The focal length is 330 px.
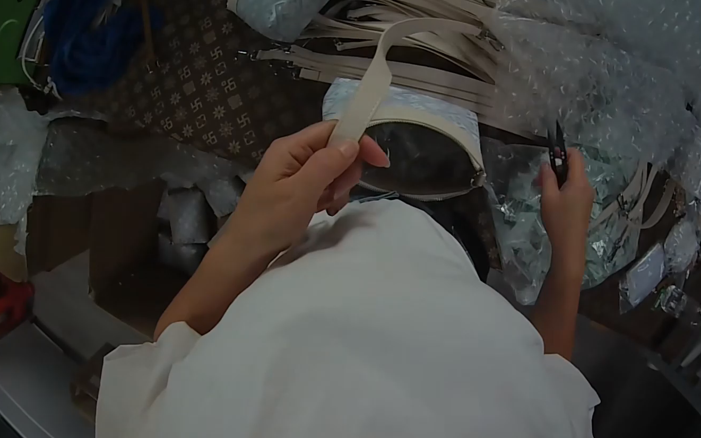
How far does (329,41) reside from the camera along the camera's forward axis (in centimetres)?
44.9

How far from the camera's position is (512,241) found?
50.2cm

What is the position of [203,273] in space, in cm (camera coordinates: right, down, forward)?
(-12.3, 4.4, 25.0)

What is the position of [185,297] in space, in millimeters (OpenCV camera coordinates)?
(-155, 71, 271)

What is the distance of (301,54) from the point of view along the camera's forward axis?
449 mm

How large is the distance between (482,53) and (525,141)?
16.0 centimetres

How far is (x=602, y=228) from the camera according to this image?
446 mm

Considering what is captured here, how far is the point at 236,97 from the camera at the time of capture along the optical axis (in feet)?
1.575

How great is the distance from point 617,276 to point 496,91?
19.36 inches

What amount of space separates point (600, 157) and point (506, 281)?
272mm

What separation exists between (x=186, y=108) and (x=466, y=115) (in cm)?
44.0

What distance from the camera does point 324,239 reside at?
273mm

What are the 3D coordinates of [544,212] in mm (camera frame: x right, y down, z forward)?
(210, -10, 309)

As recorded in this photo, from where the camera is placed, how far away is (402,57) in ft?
1.488

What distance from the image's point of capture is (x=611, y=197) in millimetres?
425

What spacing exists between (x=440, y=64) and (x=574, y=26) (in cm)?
23.8

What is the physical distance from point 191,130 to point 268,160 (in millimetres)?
370

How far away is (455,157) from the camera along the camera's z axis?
1.242 feet
